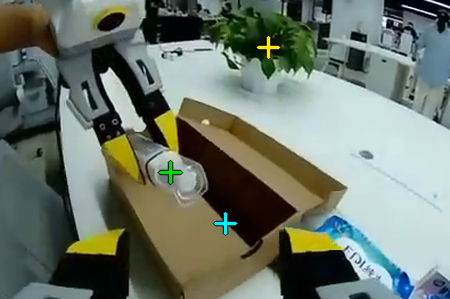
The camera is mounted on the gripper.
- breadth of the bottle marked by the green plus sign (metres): 0.03
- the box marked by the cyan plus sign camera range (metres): 0.33
